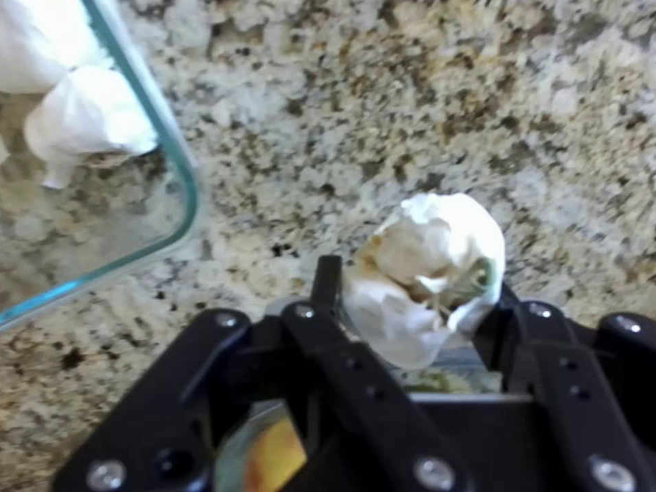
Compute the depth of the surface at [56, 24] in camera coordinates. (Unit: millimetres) 204 mm
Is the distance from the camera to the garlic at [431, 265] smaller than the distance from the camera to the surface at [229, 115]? yes
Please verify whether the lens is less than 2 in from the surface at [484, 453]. no
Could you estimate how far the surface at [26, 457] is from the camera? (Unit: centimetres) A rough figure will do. 34 cm
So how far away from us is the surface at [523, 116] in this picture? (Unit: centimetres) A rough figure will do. 26 cm
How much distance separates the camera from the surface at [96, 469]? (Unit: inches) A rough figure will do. 3 in
